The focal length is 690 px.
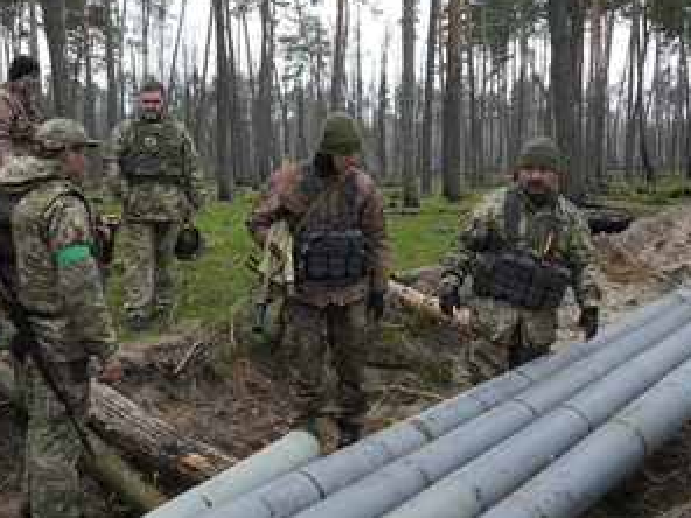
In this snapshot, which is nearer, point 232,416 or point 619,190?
point 232,416

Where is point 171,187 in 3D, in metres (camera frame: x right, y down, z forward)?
(-1.90, -0.77, 7.31)

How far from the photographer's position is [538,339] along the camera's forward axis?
17.6 ft

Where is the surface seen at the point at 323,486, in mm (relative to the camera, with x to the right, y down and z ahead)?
(-133, 1232, 3724)

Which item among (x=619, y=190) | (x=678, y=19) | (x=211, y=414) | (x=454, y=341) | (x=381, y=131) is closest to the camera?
(x=211, y=414)

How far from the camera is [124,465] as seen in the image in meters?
4.72

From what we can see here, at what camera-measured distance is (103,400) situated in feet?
16.5

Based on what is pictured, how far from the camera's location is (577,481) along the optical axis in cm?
382

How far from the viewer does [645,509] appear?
4.89 m

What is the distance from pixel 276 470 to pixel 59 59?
1144 cm

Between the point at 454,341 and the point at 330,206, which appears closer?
the point at 330,206

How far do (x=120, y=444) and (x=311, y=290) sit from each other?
1780 millimetres

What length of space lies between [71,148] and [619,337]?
16.9 feet

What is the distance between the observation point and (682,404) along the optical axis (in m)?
4.87

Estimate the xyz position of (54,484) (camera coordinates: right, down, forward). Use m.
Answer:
(-1.72, 1.33, 3.90)

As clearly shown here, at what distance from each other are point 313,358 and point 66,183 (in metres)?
2.23

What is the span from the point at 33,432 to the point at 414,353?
16.1ft

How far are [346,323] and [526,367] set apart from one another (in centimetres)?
143

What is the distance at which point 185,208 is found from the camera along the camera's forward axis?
747cm

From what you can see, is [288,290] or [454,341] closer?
[288,290]

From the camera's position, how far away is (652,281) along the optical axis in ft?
38.1

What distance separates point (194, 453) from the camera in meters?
4.56

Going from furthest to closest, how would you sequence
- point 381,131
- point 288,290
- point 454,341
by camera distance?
point 381,131
point 454,341
point 288,290
